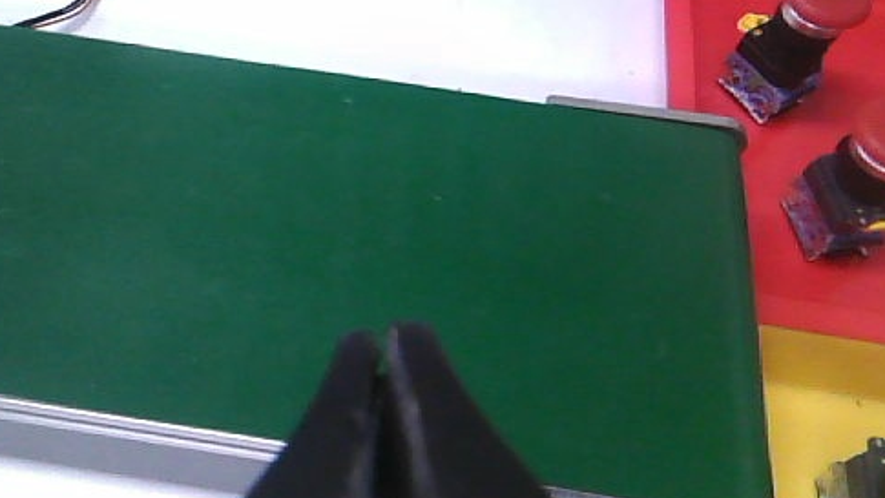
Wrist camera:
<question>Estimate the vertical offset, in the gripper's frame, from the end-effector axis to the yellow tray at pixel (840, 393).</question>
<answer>down by 5.7 in</answer>
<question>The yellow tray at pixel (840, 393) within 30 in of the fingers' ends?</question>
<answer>yes</answer>
